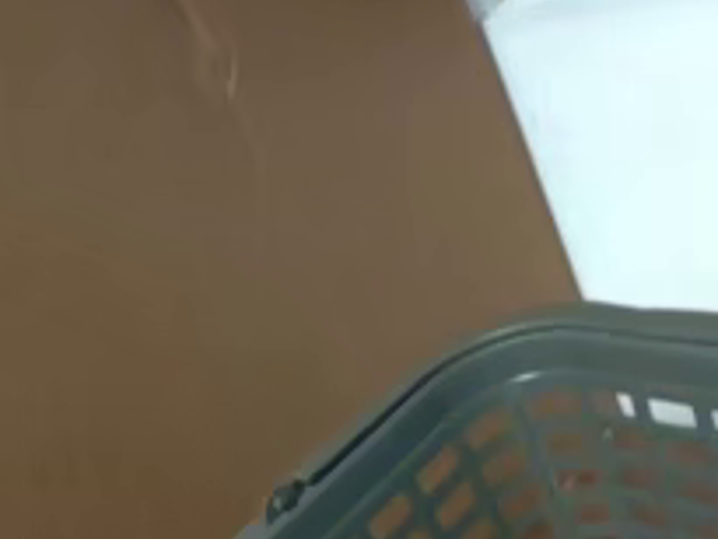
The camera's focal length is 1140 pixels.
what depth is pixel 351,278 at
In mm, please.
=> 722 millimetres
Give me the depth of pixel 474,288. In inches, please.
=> 31.6 inches
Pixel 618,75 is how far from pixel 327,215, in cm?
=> 22.2 centimetres
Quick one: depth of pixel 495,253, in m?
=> 0.817 metres
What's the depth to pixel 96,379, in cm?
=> 59.9 centimetres
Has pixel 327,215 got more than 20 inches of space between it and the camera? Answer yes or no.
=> yes
